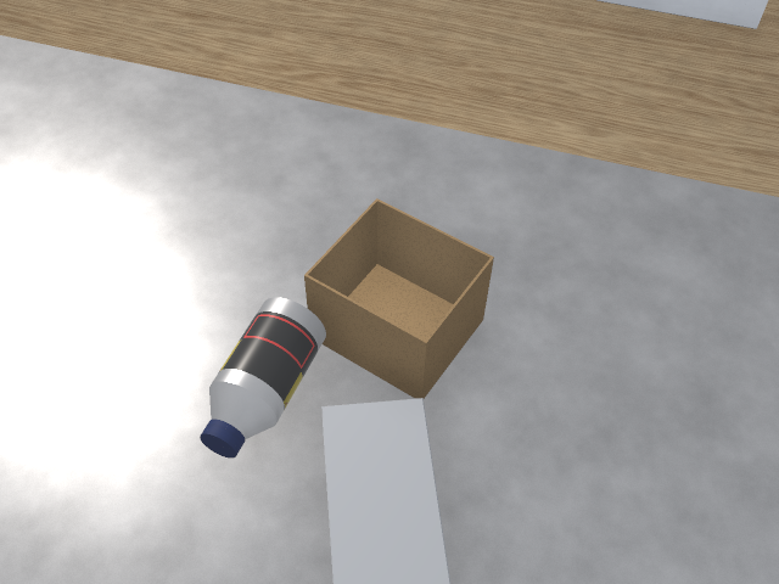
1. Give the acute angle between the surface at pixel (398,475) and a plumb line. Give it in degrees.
approx. 90 deg
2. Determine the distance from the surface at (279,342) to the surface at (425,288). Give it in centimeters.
approx. 15.7 centimetres
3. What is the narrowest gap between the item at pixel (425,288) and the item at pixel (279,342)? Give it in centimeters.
approx. 0.5 centimetres
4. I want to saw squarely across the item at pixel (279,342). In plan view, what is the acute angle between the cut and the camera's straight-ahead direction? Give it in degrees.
approx. 67 deg
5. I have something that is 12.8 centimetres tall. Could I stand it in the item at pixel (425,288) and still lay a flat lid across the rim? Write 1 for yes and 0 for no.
0
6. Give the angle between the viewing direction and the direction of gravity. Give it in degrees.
approx. 38 deg
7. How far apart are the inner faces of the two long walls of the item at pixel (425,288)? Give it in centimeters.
approx. 9.3 centimetres
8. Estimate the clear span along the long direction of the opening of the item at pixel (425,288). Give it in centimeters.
approx. 10.6 centimetres
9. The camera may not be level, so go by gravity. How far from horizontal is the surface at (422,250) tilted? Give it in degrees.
approx. 90 deg
